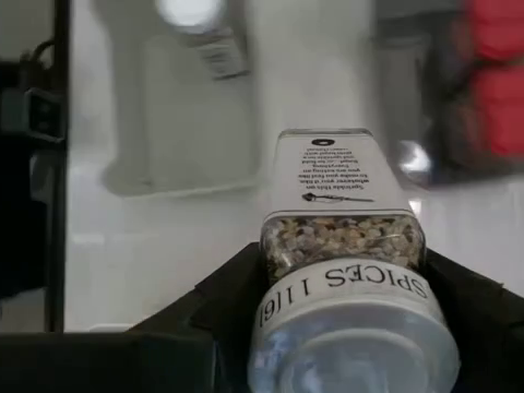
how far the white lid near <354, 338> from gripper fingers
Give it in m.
0.038m
